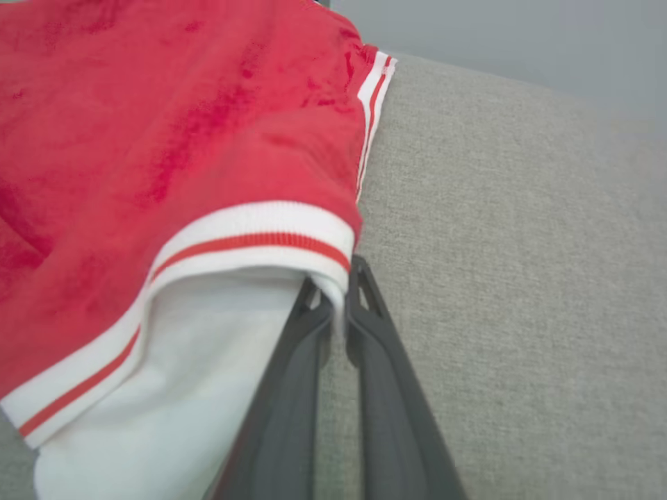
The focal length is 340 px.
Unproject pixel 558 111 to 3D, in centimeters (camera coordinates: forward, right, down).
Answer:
(25.5, 17.5, -10.8)

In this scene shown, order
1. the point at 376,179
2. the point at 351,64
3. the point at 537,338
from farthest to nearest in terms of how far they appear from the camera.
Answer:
the point at 351,64 → the point at 376,179 → the point at 537,338

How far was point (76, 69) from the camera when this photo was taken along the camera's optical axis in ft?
0.60

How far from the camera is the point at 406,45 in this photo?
20.07 inches

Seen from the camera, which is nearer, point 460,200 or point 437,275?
point 437,275

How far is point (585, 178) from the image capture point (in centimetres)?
21.2

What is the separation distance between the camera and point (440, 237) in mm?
171

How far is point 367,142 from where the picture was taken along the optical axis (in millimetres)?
188

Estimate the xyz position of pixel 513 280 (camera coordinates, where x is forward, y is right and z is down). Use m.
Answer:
(0.165, 0.089, 0.015)

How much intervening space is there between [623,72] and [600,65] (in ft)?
0.12

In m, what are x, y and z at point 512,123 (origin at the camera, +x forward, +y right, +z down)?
(0.232, 0.125, -0.089)

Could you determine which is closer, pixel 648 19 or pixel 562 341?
pixel 562 341

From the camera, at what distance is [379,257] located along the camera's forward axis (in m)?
0.16

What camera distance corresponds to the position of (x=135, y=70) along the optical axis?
189 mm

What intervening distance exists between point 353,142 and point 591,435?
0.17m

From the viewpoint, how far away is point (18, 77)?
0.17 m

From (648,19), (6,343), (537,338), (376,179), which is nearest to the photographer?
(6,343)

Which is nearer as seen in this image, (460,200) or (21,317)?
(21,317)

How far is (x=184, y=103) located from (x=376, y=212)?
0.11 meters

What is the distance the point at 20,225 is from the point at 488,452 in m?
0.21

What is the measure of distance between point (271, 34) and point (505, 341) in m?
0.22

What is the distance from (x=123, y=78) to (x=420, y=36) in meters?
0.46

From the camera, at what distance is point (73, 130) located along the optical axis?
16.6 cm
